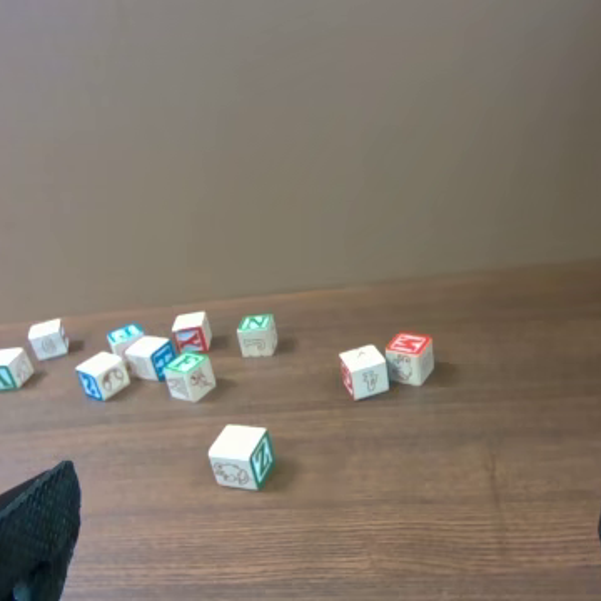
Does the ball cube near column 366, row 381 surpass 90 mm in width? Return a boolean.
False
